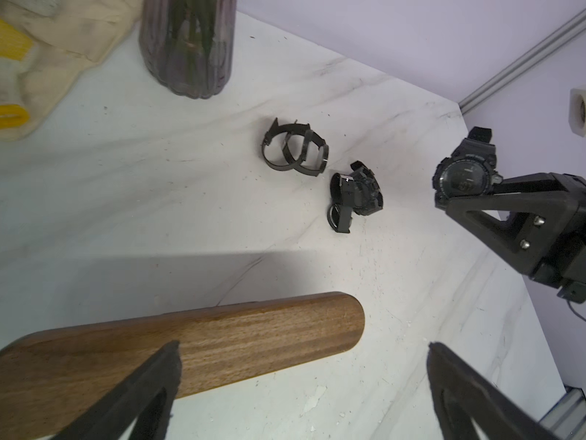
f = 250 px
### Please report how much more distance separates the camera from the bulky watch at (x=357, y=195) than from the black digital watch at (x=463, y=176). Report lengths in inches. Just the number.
6.0

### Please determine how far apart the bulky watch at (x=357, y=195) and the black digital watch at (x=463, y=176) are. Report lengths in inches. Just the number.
6.4

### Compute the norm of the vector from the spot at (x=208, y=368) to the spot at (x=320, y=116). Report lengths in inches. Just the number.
14.8

